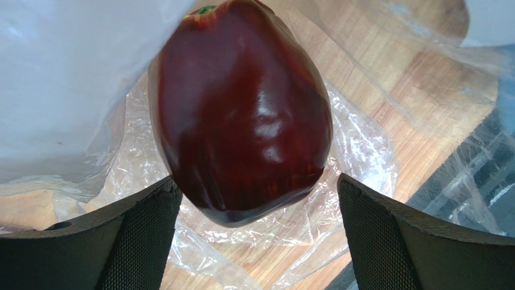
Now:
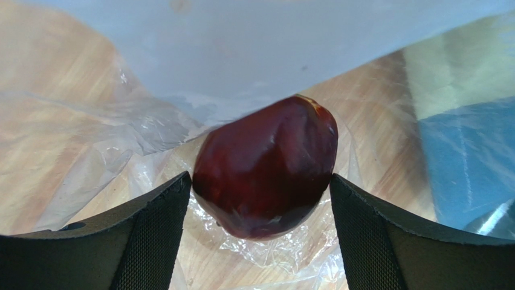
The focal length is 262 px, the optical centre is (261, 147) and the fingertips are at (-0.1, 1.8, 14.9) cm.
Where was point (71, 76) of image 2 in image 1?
out of view
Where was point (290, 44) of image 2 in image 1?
out of view
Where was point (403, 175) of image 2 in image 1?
[447, 52]
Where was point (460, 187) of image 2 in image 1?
out of view
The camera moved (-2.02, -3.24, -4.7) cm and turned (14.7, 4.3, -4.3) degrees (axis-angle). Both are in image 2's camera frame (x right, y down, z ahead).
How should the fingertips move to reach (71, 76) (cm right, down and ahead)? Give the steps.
In image 1: out of view, so can't triangulate
Depth by eye ≈ 16.8 cm
Right of the camera ≈ -12.4 cm
Down from the camera ≈ -4.6 cm
Offset = (right, down, depth) - fingertips = (-12.4, -4.6, 16.8) - (-0.1, 1.8, 14.9) = (-12.3, -6.4, 1.9) cm
Between the fingers? no
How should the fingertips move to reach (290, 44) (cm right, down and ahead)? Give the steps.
In image 1: out of view, so can't triangulate
Depth by eye ≈ 18.1 cm
Right of the camera = (x - centre x) * depth / focal length = (290 - 261) * 18.1 / 262 = 2.0 cm
Down from the camera = (y - centre y) * depth / focal length = (44 - 147) * 18.1 / 262 = -7.1 cm
Offset = (right, down, depth) - fingertips = (2.0, -7.1, 18.1) - (-0.1, 1.8, 14.9) = (2.1, -8.9, 3.2) cm
Between the fingers? no
